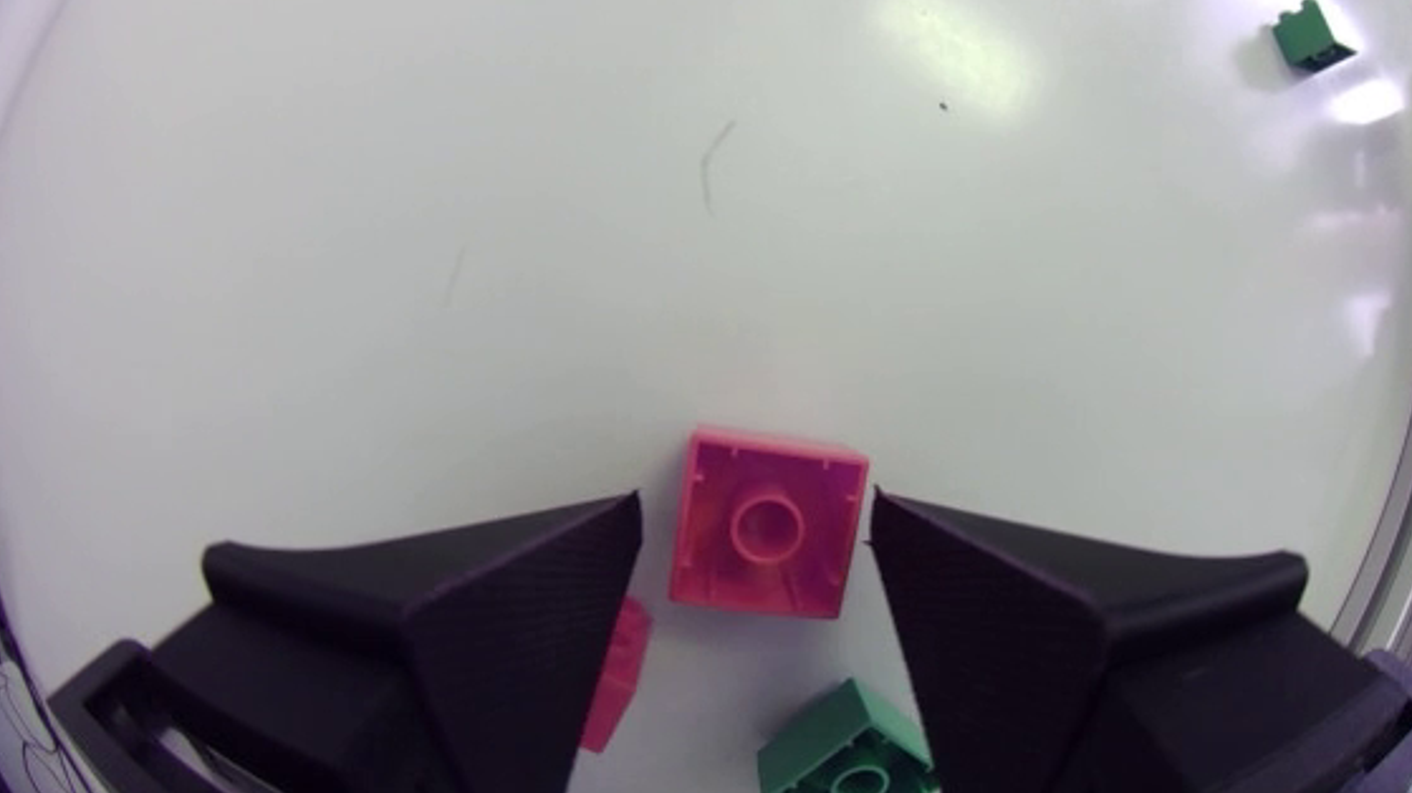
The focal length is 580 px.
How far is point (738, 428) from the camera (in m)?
0.12
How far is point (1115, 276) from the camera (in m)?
0.13
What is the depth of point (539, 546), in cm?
7.6
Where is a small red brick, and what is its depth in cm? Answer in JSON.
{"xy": [771, 524], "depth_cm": 10.1}
